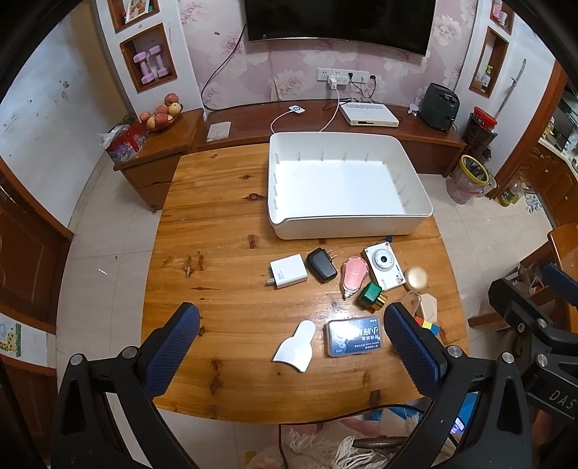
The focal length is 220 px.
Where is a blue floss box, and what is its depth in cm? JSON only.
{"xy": [352, 336], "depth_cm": 30.6}
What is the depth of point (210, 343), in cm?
33.2
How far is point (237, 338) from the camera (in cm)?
33.8
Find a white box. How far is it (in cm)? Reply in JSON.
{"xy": [334, 184], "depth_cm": 48.6}
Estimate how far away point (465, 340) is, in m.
0.306
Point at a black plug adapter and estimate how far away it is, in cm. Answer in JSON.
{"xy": [320, 264], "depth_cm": 37.3}
